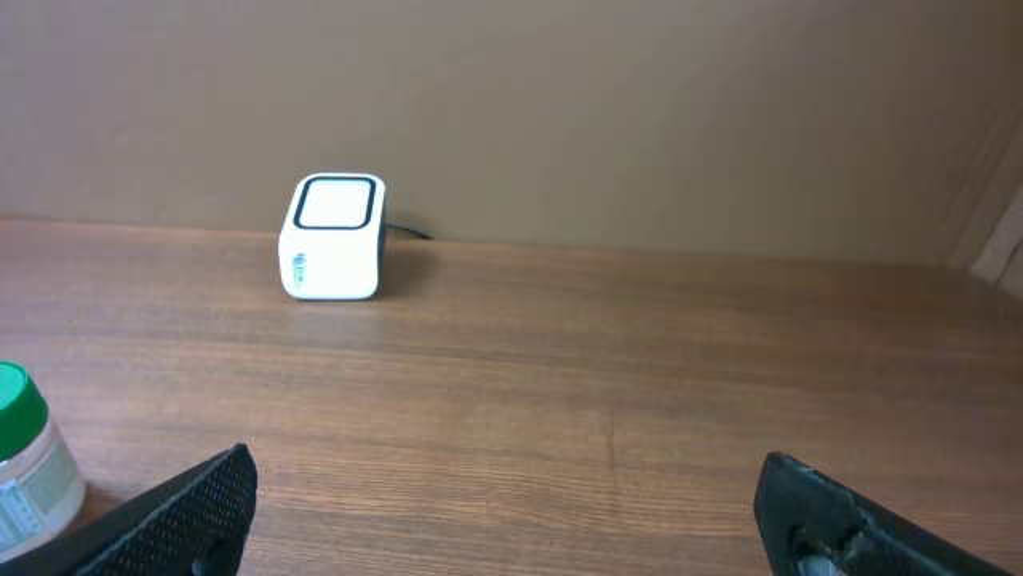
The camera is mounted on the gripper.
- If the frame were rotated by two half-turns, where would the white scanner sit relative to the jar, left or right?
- Right
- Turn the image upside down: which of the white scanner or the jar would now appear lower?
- The white scanner
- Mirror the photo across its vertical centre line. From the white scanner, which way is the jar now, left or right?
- Right
